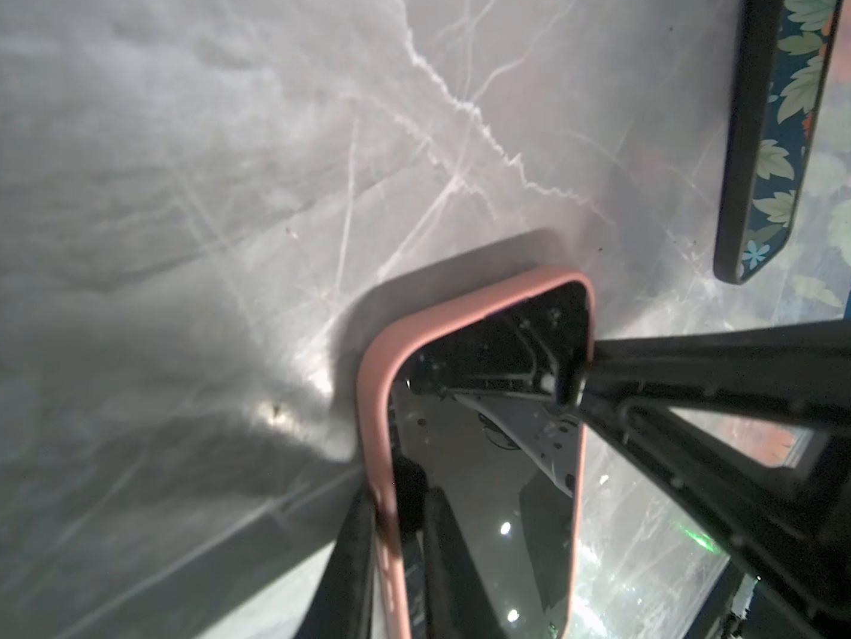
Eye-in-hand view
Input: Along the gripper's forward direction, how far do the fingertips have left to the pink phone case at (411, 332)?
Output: 0.012 metres
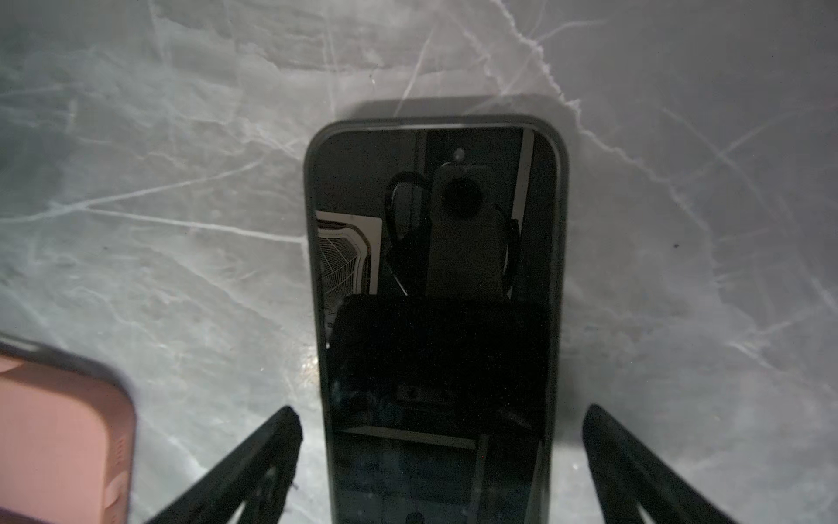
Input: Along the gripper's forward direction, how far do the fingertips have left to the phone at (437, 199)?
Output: 0.024 metres
